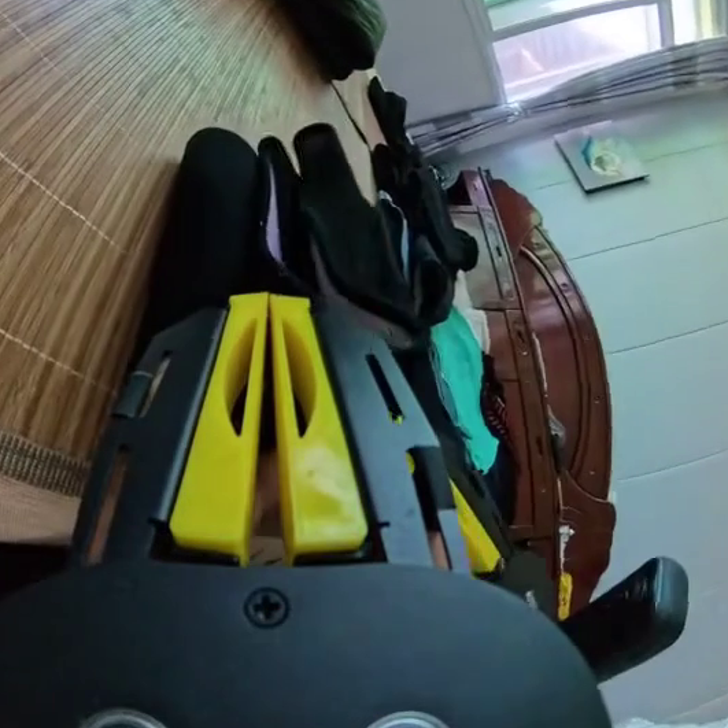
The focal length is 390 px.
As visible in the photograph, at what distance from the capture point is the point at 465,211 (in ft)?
6.904

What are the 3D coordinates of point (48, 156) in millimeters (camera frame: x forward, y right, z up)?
(118, -140, 93)

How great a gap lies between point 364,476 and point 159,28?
336 millimetres

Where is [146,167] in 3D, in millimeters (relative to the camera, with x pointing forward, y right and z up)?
(180, -123, 113)

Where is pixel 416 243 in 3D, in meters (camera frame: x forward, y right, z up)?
(0.845, 0.123, 0.263)

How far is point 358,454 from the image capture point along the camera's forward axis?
0.259ft

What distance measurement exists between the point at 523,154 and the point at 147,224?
282.6cm

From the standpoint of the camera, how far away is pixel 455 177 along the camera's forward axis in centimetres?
230.6

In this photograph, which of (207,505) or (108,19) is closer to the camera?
(207,505)

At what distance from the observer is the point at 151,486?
0.063m

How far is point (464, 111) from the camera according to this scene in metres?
2.228

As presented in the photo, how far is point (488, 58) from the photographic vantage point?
187.9 centimetres

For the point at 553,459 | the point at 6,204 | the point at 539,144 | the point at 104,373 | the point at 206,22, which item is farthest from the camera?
the point at 539,144

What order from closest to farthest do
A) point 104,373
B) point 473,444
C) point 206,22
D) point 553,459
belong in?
point 104,373 < point 206,22 < point 473,444 < point 553,459

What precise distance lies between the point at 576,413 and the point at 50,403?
186.1 cm

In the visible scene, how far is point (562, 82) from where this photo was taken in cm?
197.2

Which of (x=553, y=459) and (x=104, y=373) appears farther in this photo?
(x=553, y=459)

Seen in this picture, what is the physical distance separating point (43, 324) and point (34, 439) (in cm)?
4.7

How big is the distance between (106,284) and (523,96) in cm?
290.6

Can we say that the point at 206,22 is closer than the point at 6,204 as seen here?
No

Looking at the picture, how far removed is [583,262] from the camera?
1.949 m

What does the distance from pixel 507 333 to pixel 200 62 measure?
1700mm

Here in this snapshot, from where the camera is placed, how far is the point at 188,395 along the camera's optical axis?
8.0 centimetres
